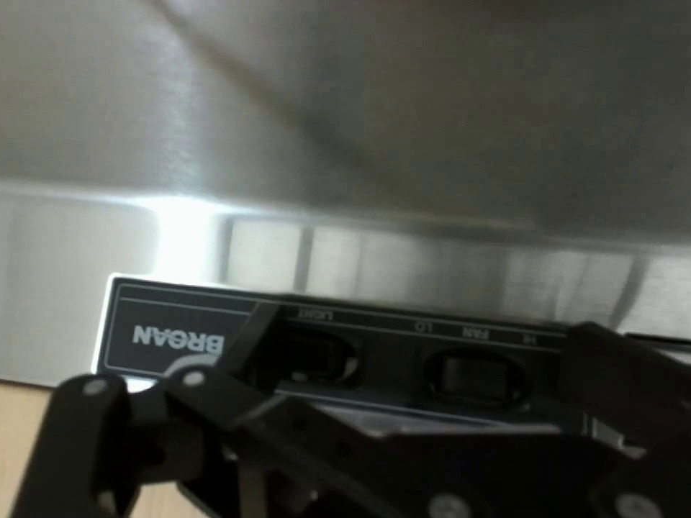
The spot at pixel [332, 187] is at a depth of 15.0 cm.
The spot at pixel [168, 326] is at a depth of 16.1 cm.
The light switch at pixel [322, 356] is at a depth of 15.2 cm.
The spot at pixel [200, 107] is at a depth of 12.8 cm.
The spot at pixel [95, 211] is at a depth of 17.0 cm.
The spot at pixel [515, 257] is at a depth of 15.3 cm.
